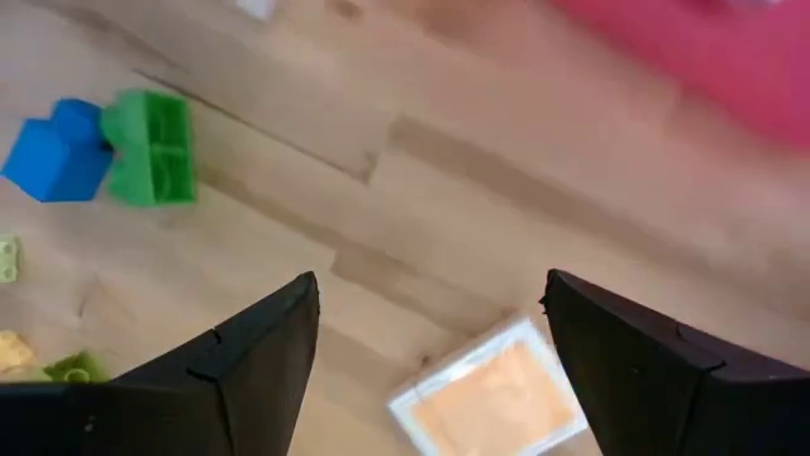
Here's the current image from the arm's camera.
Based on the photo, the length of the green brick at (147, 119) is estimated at 2.4 in.
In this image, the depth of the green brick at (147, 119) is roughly 8.6 in.
